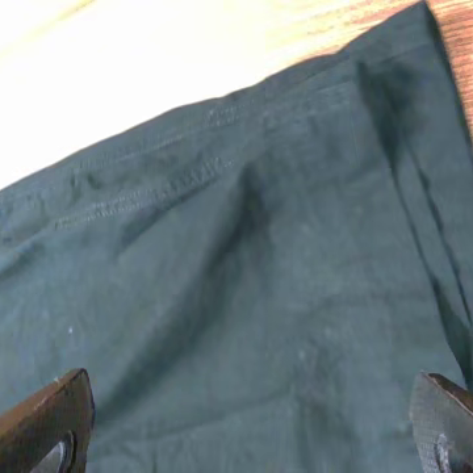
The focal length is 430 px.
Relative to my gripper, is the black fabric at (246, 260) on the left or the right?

left

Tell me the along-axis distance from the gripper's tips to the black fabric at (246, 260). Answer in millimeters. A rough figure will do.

roughly 162 millimeters

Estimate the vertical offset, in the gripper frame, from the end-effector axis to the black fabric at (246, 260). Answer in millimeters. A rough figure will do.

down by 53 millimeters

